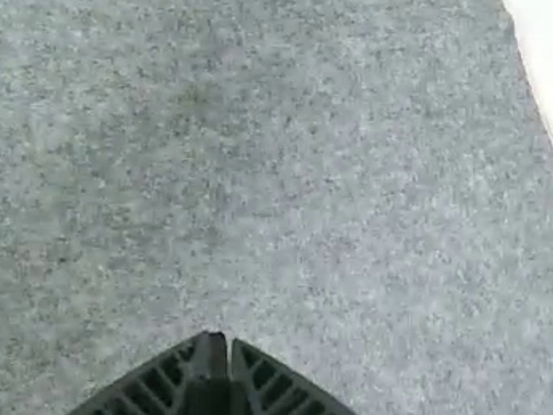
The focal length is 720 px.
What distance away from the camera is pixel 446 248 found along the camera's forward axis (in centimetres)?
41.6

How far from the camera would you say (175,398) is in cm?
11.6

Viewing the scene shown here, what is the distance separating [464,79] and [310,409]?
36.7 cm

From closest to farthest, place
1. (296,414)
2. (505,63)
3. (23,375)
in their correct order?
(296,414)
(23,375)
(505,63)

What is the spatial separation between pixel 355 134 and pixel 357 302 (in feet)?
0.309

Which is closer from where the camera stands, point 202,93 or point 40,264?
point 40,264

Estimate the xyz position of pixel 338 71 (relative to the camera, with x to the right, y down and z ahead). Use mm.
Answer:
(35, -77, 408)

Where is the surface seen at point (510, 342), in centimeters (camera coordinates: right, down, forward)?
(13.7, 7.9, 42.1)

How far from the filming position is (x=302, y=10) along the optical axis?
408 millimetres

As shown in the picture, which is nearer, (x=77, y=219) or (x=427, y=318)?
(x=77, y=219)

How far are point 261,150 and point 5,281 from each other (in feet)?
0.468

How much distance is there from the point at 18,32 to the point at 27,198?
0.080 m

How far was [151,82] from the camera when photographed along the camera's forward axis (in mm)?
364

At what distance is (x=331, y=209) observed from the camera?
1.283 feet

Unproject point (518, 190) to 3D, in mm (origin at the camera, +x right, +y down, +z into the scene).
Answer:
(149, -10, 444)

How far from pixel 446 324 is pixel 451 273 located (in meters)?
0.030

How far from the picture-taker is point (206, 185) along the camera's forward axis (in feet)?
1.198

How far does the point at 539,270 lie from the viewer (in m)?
0.439

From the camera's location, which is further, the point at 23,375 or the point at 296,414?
the point at 23,375

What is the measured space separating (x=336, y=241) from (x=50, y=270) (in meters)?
0.149

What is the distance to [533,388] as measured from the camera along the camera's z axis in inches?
16.55

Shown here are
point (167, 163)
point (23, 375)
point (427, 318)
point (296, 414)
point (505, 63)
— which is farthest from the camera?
point (505, 63)

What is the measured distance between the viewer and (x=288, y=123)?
390 millimetres
